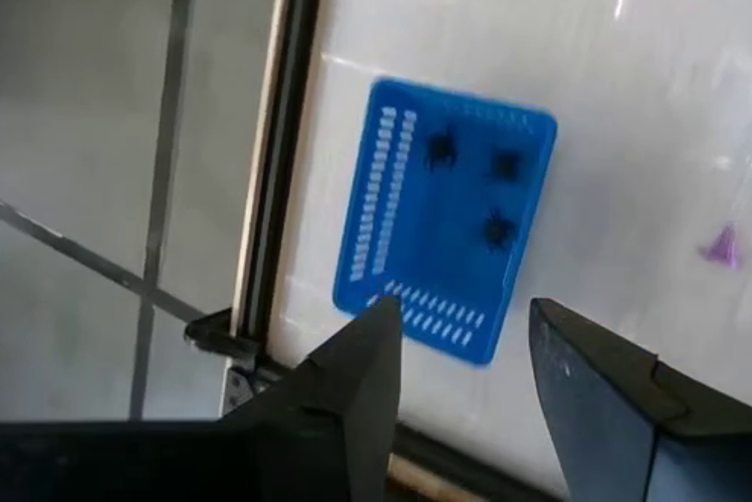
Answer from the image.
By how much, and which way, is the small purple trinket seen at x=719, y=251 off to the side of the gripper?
16.3 centimetres right
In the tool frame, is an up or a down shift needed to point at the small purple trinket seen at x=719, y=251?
down
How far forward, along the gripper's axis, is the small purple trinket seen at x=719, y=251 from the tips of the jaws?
16.9 centimetres
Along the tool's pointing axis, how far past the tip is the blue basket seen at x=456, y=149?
23.6 centimetres
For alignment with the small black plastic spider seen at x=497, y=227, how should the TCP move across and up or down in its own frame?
4.0 centimetres right, then 5.4 centimetres down
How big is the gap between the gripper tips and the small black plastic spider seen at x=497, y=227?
22.7 centimetres
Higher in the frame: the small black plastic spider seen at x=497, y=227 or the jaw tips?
the small black plastic spider seen at x=497, y=227
